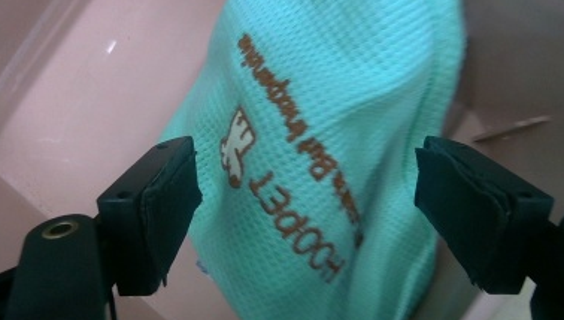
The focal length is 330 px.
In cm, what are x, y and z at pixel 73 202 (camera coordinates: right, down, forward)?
(-11.7, 2.4, 18.2)

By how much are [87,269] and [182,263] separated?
0.12 meters

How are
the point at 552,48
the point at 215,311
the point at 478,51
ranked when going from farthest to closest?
the point at 215,311, the point at 478,51, the point at 552,48

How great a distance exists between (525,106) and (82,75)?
0.721ft

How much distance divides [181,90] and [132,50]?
0.125 feet

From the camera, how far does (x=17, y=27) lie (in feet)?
0.60

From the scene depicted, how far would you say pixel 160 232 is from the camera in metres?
0.08

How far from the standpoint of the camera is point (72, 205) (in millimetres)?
182

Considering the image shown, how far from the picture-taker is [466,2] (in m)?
0.11

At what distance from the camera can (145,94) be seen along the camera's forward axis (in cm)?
18.1

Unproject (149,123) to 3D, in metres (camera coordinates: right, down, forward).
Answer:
(-0.073, -0.020, 0.179)

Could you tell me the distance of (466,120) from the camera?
155 millimetres

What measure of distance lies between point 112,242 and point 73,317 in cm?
2.2

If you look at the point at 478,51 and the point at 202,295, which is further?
the point at 202,295

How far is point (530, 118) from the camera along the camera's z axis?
12.7cm

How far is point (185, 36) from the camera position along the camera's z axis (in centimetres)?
17.9

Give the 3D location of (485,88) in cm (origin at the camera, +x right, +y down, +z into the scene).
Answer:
(8.6, -3.0, 13.5)

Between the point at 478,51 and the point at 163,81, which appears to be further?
the point at 163,81

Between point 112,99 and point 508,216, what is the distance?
0.19 metres

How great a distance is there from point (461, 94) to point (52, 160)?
0.724 ft

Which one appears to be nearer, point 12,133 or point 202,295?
point 202,295

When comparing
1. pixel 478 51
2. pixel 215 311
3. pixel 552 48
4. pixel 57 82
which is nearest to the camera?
pixel 552 48

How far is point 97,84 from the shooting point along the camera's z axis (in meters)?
0.18
